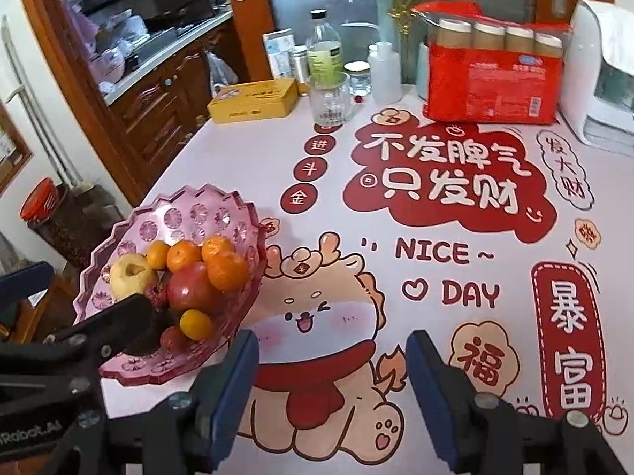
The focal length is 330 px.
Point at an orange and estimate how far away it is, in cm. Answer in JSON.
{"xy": [228, 267], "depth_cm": 32.2}
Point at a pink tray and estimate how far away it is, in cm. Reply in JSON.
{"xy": [195, 215], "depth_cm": 42.4}
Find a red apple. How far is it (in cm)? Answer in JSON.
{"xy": [189, 287], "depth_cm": 32.5}
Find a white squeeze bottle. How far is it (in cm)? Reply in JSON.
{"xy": [385, 68], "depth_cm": 56.4}
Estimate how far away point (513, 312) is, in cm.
32.8
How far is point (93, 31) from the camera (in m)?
0.803
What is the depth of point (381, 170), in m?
0.492
